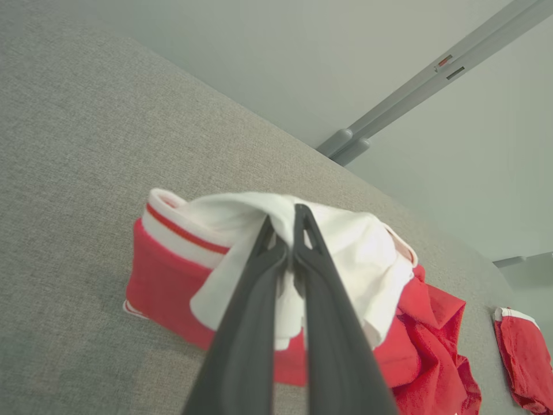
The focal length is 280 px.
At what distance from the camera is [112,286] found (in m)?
0.20

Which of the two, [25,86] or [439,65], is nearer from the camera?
[25,86]

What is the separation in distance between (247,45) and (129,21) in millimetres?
225

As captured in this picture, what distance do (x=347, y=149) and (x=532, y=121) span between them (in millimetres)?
409

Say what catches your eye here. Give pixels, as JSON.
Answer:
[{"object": "white cloth", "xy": [356, 248]}]

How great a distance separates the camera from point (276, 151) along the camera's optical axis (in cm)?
36.7

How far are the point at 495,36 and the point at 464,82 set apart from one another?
0.09 m

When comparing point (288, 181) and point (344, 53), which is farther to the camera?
point (344, 53)

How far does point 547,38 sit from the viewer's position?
452 mm

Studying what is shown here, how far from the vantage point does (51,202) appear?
204 millimetres

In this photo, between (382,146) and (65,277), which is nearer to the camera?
(65,277)

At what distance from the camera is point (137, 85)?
293 mm

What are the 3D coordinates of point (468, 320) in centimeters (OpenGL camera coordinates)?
(30.7, -18.1, -44.3)

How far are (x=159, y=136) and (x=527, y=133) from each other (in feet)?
2.58

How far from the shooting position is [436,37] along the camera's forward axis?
0.48 meters

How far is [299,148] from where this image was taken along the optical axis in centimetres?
39.9

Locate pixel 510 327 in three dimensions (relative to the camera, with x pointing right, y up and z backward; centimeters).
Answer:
(39.4, -20.3, -45.9)

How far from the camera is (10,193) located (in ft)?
0.64
